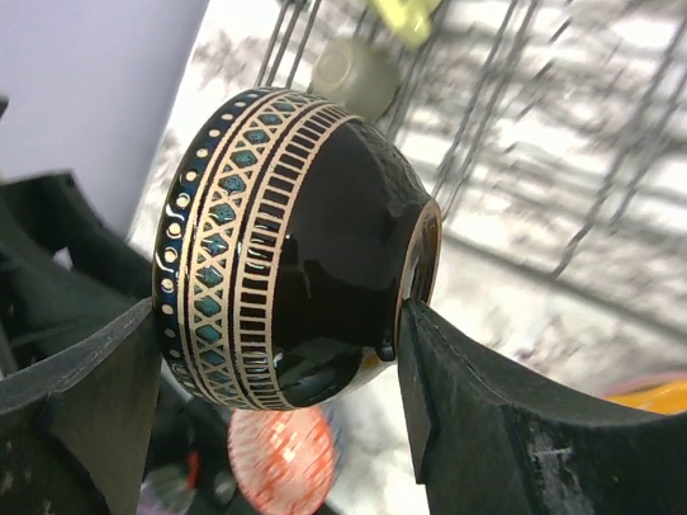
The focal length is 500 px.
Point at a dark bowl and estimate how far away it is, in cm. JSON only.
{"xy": [299, 228], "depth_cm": 12.2}
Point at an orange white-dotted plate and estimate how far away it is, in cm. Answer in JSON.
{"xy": [280, 450], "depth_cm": 47.2}
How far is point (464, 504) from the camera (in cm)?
9.8
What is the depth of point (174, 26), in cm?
65.6
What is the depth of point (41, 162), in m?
0.617
